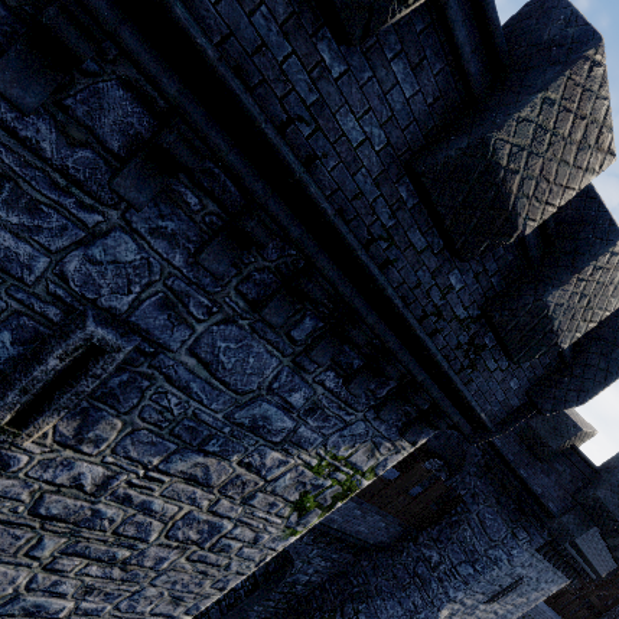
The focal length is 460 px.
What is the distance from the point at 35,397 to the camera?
16.3 ft

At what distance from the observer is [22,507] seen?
5878 mm

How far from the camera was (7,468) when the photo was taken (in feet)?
17.9

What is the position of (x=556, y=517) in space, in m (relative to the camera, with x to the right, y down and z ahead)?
(8.35, 7.05, 14.63)

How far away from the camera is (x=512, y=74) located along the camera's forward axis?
436cm

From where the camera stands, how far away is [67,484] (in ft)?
19.5

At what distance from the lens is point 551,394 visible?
7.77 metres

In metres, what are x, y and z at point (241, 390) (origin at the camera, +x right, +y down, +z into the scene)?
(-0.90, 1.10, 6.12)

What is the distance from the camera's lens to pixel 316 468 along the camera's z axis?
775cm

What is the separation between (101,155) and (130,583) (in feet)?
23.5

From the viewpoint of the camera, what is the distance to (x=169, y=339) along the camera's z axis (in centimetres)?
529

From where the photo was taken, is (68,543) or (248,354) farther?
(68,543)

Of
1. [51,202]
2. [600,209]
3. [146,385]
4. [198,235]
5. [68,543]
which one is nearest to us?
[51,202]

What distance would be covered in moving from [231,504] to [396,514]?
9.94 m

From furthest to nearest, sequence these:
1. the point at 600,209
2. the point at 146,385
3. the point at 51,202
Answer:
1. the point at 600,209
2. the point at 146,385
3. the point at 51,202

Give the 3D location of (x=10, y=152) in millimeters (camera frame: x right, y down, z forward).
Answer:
(-2325, -1201, 3859)

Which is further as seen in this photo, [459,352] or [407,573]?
[407,573]

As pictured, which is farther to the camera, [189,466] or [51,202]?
[189,466]

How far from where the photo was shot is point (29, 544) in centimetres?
630

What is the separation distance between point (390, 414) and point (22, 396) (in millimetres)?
5046

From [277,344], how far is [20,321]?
2.74 m

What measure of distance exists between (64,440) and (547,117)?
6177 millimetres

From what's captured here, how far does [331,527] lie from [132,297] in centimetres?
1269
